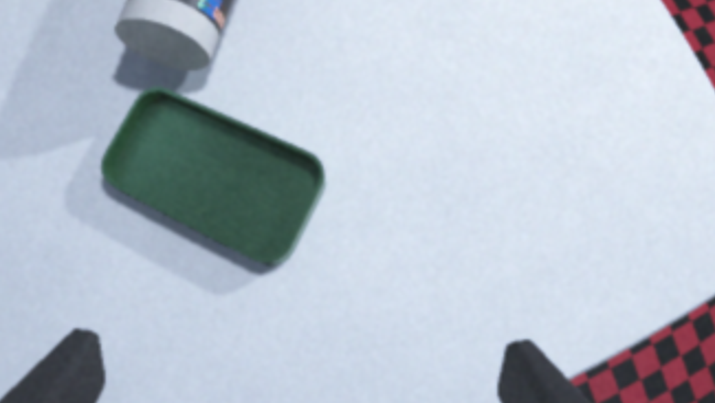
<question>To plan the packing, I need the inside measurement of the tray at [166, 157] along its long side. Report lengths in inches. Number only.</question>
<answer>4</answer>
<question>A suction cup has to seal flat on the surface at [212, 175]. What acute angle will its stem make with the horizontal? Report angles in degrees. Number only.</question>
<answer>90</answer>
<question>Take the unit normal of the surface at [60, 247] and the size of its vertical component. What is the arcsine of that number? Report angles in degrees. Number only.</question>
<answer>90</answer>
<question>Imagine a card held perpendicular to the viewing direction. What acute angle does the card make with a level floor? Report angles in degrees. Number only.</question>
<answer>14</answer>
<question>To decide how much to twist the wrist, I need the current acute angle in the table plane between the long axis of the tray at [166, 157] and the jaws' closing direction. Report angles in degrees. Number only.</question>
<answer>25</answer>
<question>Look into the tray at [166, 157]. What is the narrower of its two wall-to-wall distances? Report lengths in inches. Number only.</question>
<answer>2</answer>
